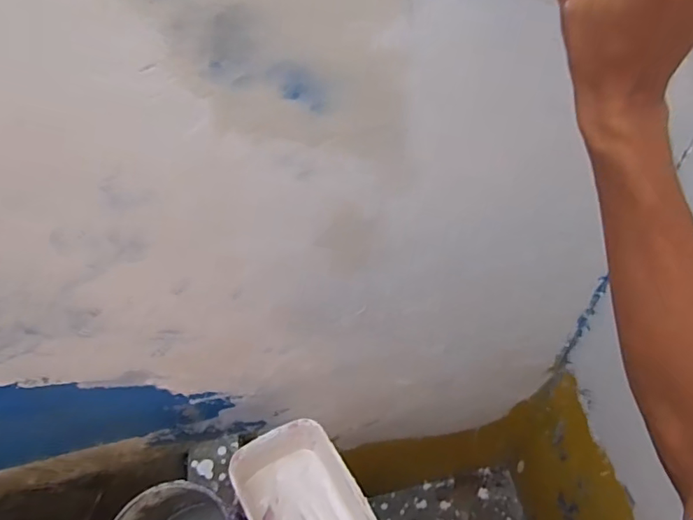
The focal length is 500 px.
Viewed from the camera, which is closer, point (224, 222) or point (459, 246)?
point (224, 222)

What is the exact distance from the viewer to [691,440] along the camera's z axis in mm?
288

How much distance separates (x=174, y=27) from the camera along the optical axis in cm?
35.4

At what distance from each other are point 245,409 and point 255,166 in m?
0.541

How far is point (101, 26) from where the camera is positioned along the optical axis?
0.357 m

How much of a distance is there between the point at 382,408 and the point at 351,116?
2.280ft

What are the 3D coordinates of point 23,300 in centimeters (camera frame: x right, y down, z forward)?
(-32.8, 4.4, 54.5)

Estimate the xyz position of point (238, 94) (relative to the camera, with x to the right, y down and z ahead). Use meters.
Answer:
(-0.080, -0.124, 0.401)

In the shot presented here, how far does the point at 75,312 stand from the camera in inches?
22.57

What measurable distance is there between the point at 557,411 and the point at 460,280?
546 mm

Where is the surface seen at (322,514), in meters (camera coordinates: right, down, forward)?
(-0.026, 0.293, 0.564)

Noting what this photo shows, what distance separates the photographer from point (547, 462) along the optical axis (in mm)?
1161

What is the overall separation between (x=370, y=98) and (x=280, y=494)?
44.4cm

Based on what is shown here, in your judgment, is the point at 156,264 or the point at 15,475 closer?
the point at 156,264

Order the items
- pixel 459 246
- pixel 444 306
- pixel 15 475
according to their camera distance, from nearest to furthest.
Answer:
pixel 459 246
pixel 444 306
pixel 15 475

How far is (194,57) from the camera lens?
0.373 m

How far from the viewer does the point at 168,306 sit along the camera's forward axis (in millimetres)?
597

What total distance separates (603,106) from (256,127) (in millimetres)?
259

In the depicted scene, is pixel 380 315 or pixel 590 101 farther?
pixel 380 315

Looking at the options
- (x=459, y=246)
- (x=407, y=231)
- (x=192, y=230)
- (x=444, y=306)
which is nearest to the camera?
(x=192, y=230)

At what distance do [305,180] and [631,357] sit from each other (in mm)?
305

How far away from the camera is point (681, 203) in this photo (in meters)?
0.295

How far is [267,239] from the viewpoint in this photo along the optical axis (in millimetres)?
514
